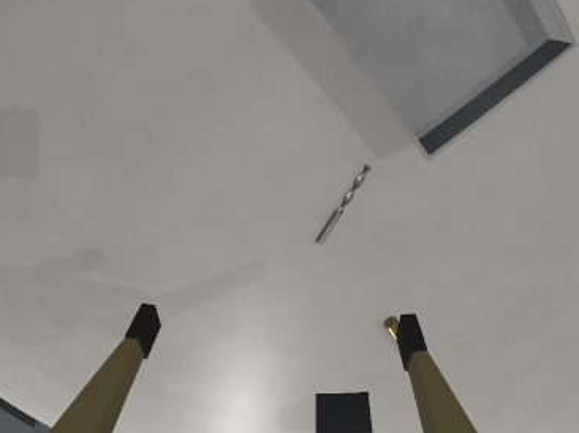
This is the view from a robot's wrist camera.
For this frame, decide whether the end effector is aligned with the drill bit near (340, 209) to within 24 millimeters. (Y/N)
N
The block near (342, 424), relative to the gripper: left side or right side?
right
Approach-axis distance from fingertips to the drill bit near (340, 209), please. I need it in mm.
77 millimeters
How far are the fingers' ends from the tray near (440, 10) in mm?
163 millimeters
